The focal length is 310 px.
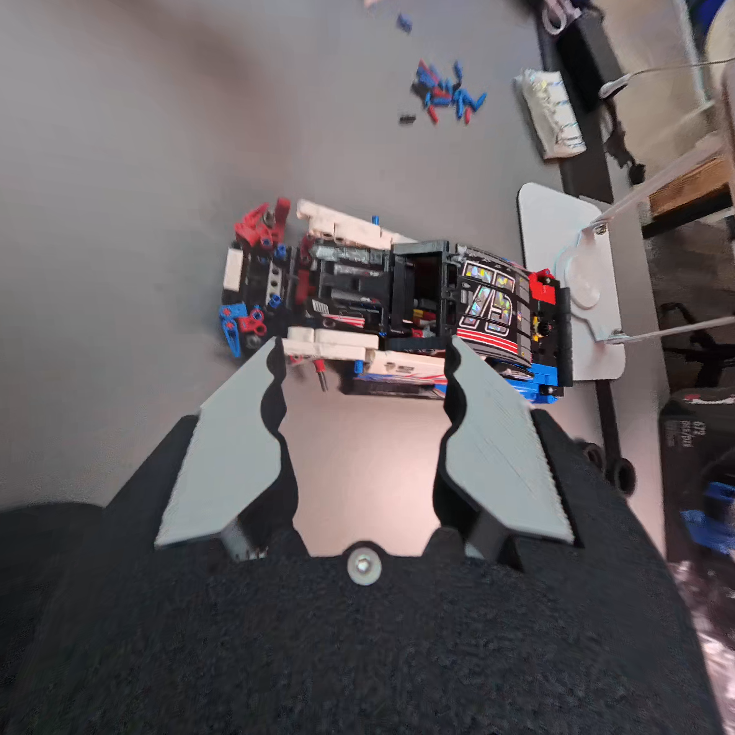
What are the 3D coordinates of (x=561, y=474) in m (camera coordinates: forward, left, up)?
(0.072, -0.045, -0.025)

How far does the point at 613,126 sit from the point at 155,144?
0.594 metres

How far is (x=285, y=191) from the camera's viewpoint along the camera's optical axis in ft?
0.748

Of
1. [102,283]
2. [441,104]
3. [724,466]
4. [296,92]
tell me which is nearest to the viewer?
[102,283]

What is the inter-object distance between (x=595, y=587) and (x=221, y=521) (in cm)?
6.9

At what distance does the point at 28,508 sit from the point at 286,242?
0.668 feet

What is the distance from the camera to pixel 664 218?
155.4cm

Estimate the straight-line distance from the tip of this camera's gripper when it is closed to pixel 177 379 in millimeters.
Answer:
120

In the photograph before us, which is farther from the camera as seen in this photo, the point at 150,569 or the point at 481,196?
the point at 481,196

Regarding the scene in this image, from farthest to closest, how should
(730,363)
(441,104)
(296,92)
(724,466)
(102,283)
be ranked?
(730,363)
(724,466)
(441,104)
(296,92)
(102,283)

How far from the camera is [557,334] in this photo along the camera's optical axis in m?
0.267

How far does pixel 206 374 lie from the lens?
0.628 ft

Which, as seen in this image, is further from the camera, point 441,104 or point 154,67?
point 441,104

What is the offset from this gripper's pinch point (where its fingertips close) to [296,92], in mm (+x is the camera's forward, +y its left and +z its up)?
(89, 56, 201)

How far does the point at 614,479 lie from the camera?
1.065 feet

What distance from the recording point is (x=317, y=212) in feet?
0.606

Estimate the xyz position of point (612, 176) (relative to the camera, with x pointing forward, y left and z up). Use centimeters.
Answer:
(44.2, -35.0, 27.3)

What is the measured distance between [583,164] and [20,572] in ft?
2.072

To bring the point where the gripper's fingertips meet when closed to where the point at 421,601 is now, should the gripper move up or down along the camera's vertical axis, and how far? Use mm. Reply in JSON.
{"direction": "down", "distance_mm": 51}

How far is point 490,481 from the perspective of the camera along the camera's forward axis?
7.0 centimetres

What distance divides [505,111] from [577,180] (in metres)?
0.134

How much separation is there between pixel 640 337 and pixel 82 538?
1.520 ft

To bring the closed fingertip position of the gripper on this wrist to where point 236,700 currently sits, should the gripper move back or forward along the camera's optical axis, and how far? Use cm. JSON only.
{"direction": "back", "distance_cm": 11.4}

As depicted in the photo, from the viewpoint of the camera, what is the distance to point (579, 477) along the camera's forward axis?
71 mm

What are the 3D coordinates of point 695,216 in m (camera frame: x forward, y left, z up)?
(1.469, -1.564, 0.718)

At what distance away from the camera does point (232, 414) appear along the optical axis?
88 millimetres

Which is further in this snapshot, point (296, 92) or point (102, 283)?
point (296, 92)
